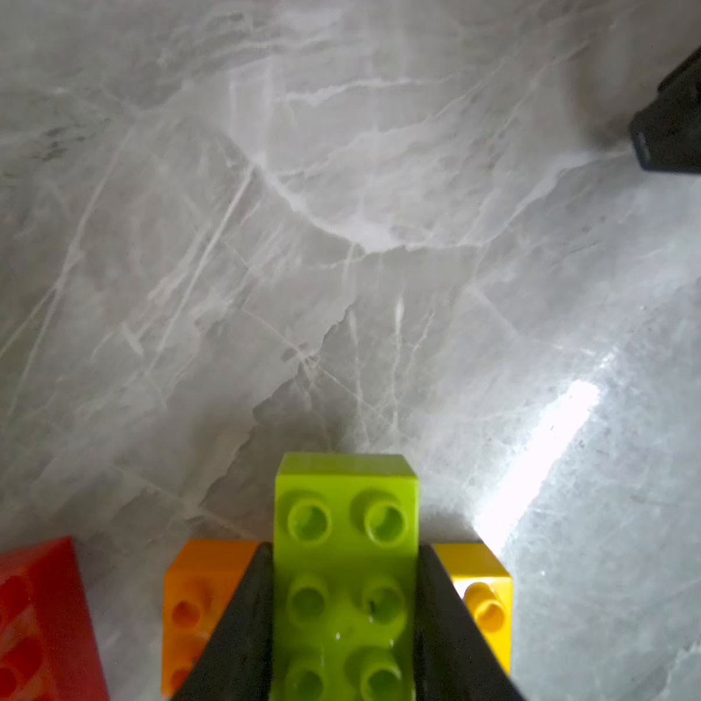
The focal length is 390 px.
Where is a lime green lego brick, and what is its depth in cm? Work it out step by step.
Position in the image: (347, 500)
Edges: (275, 577), (414, 578)
Size in pixels = √((414 - 275)² + (578 - 577)²) = 139 px
True size ≈ 3.0 cm
Depth = focal length · true size / size in pixels = 390 · 3.0 / 139 = 8.4 cm
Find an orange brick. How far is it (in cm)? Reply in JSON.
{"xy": [211, 563], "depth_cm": 11.1}
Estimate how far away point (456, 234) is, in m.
0.129
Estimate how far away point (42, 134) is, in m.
0.124
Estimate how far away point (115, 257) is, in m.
0.125
